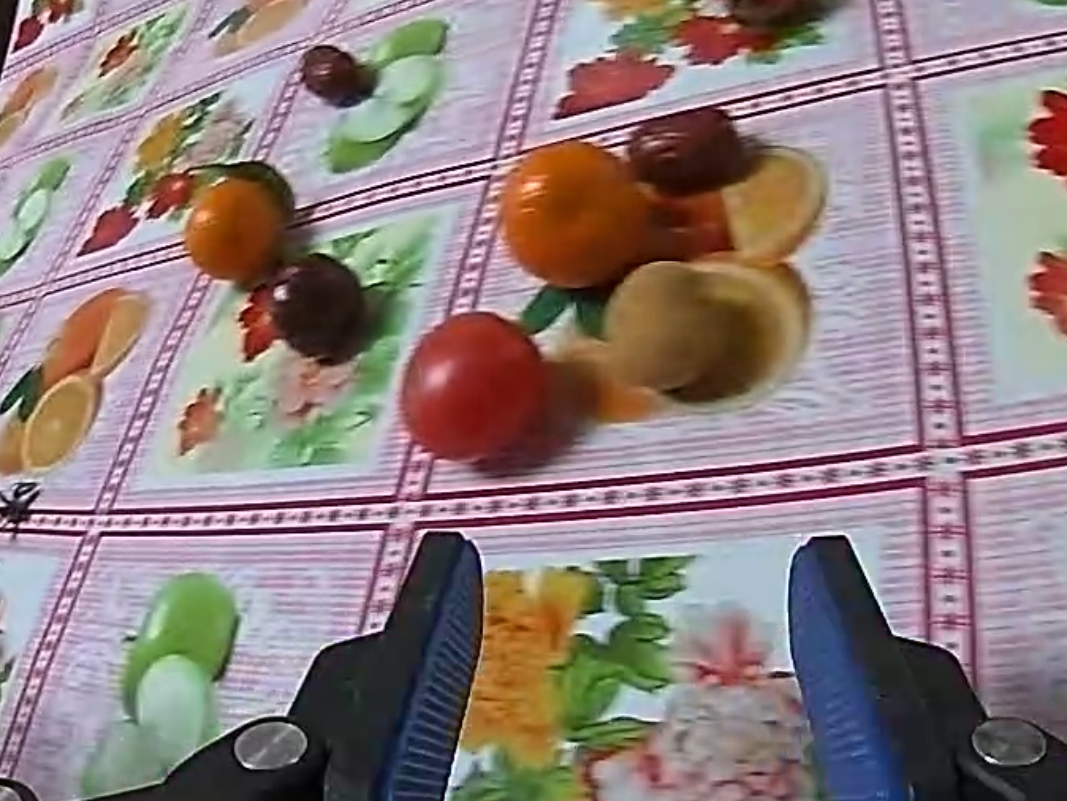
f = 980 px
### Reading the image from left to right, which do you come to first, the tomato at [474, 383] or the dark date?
the tomato

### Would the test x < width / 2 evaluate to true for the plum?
yes

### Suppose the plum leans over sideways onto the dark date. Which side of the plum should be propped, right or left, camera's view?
right

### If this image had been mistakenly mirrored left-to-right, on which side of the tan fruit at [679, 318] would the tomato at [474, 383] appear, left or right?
right

